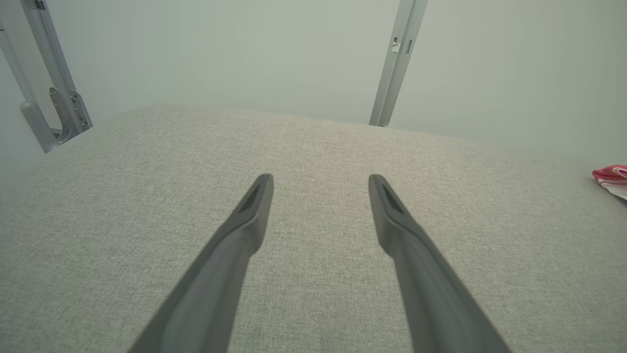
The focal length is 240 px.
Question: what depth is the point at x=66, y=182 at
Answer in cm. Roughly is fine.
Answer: 23 cm.

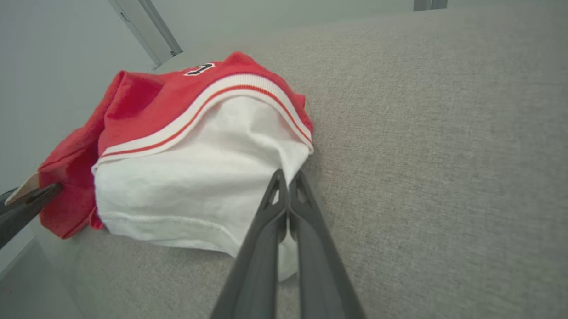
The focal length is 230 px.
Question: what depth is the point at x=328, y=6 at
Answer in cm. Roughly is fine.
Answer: 58 cm.

